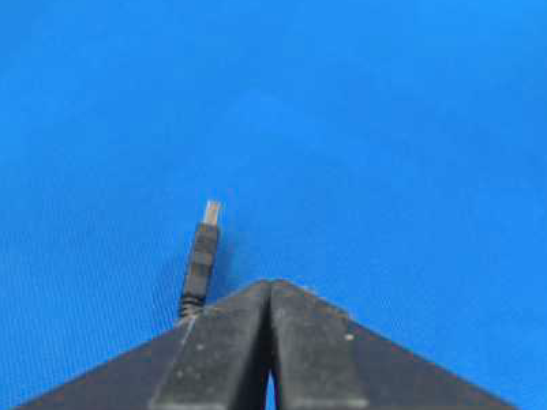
Prompt: Is it more than 72 cm from the camera to point x=311, y=27?
(a) No
(b) Yes
Response: (a)

Prompt: How much farther from the viewer is point x=479, y=112 than point x=287, y=309?
(a) 48.0 cm
(b) 95.7 cm
(c) 24.1 cm
Response: (c)

Prompt: What distance separates point x=117, y=258 from the camera?
(a) 28.1 cm
(b) 39.5 cm
Response: (a)

Prompt: Pick the nearer of point x=330, y=139 and point x=318, y=309.
(a) point x=318, y=309
(b) point x=330, y=139
Response: (a)

Prompt: What's the camera depth reading for point x=542, y=30?
(a) 42.8 cm
(b) 11.7 cm
(c) 22.4 cm
Response: (a)

